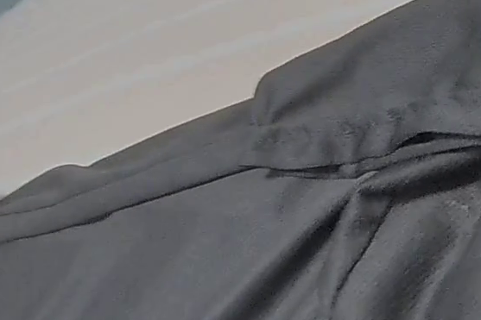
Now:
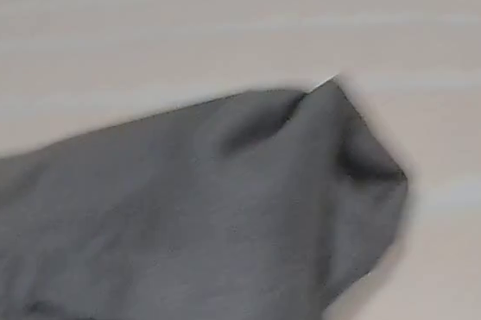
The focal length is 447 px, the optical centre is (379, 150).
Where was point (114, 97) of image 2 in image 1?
[353, 12]
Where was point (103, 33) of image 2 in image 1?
out of view
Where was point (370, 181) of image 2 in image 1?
out of view
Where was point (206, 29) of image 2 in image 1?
out of view
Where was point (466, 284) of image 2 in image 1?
out of view
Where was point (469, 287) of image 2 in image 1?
out of view
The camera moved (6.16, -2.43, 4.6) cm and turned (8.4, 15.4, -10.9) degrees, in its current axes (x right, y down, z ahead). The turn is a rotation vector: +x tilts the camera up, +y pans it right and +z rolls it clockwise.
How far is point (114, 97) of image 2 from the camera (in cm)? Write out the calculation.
In image 1: (353, 12)
Lens distortion: too large to triangulate
Depth by eye ≈ 20.1 cm
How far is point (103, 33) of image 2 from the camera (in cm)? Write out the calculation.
In image 1: out of view, so can't triangulate
Depth by eye ≈ 26.3 cm
